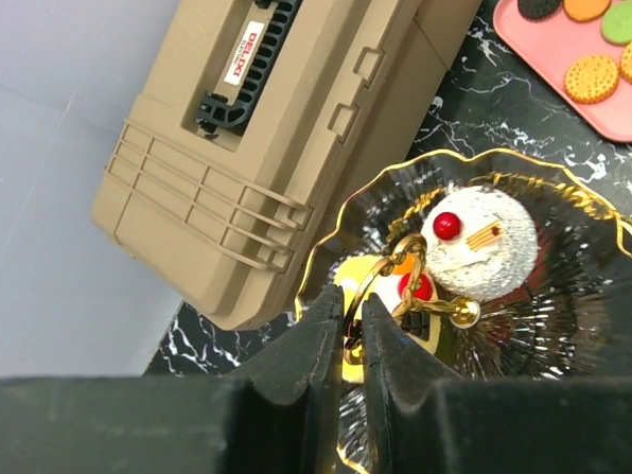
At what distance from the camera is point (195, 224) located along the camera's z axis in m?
0.388

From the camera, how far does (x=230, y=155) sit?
1.243ft

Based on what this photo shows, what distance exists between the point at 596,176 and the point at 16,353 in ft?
2.250

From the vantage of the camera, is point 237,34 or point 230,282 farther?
point 237,34

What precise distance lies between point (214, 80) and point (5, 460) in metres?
0.431

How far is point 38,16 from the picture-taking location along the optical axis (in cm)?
44.7

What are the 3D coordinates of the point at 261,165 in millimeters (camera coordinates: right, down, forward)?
(-41, -54, 358)

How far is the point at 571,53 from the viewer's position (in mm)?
439

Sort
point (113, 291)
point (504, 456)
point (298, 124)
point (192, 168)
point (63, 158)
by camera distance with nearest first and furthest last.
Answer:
point (504, 456)
point (298, 124)
point (192, 168)
point (63, 158)
point (113, 291)

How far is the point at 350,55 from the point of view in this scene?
1.192ft

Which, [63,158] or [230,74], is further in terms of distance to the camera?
[63,158]

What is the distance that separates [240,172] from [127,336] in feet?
1.410

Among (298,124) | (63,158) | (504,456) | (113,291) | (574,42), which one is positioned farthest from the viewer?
(113,291)

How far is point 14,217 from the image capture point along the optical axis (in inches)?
20.33

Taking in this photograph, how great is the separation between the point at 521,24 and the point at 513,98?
81 millimetres

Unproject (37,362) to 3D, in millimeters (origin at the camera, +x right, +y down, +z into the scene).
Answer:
(-354, 160, 615)

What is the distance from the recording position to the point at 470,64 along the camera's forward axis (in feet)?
1.654

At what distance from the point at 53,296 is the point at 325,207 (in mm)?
394

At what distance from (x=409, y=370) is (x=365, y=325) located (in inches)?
1.20

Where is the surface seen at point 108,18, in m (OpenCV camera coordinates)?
(-0.208, -0.221, 0.482)

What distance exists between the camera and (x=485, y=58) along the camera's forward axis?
1.625 feet

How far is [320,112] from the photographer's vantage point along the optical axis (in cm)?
36.9

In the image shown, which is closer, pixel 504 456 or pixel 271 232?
pixel 504 456
